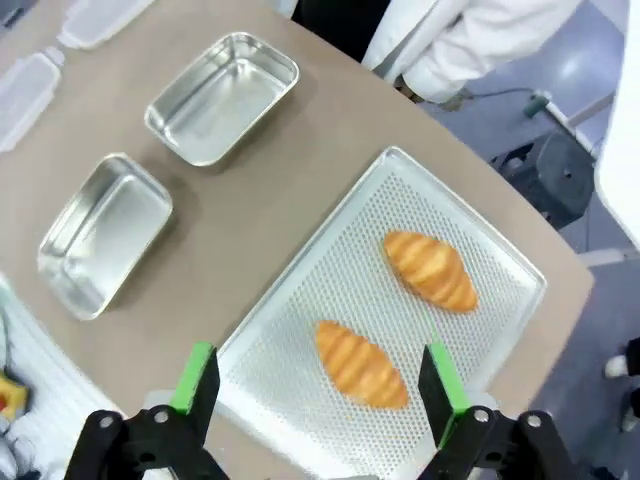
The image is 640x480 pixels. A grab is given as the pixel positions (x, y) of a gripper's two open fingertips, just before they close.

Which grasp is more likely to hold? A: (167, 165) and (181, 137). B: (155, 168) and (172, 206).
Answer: A

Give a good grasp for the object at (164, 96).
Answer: [[247, 115], [268, 149]]

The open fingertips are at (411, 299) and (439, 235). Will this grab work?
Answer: Yes

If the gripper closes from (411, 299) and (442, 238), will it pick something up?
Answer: Yes

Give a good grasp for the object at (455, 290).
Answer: [[417, 303], [446, 240]]

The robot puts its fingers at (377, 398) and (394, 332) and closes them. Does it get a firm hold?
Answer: No

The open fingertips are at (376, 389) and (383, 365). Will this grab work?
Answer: No

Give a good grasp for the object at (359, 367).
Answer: [[338, 400], [381, 339]]

